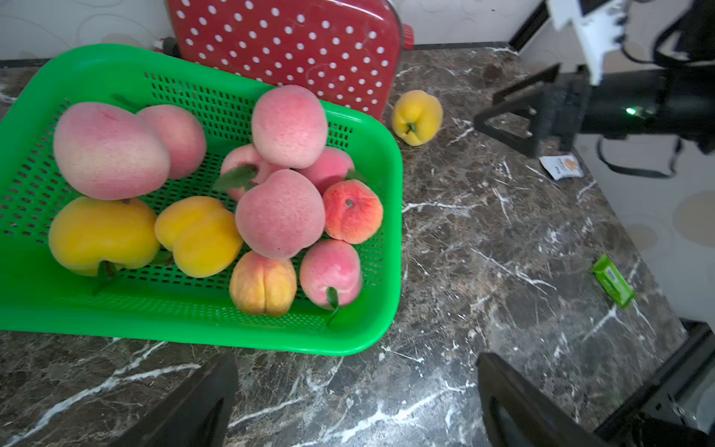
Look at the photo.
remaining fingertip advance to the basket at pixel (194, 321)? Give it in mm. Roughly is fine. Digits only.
95
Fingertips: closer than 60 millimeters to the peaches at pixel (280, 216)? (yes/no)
no
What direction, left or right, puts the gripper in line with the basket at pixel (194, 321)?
left
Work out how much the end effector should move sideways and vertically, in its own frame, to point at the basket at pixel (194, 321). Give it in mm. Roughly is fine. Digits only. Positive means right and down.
(-139, 81)
